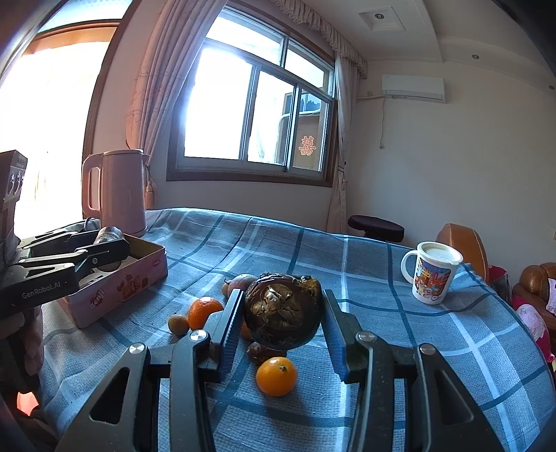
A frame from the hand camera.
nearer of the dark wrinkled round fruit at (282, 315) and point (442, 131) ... The dark wrinkled round fruit at (282, 315).
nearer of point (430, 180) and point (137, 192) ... Point (137, 192).
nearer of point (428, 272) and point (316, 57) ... Point (428, 272).
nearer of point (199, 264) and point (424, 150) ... Point (199, 264).
